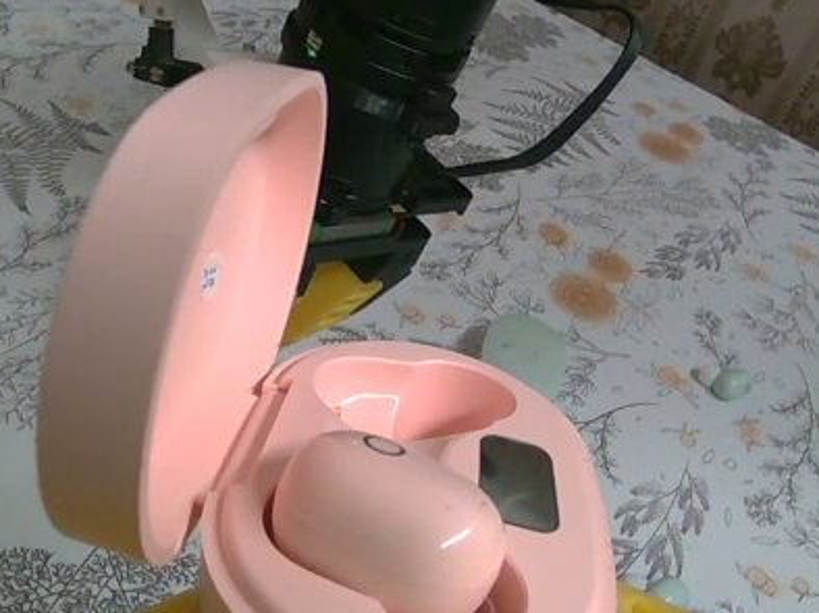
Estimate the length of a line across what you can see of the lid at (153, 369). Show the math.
Actual size ~ 4.6 cm
Endpoints: (102, 542), (246, 62)
Size in the image = sqrt((246 - 102)**2 + (542 - 62)**2) = 501 px
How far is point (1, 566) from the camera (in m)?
0.281
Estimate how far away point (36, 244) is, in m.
0.397
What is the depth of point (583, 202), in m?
0.533
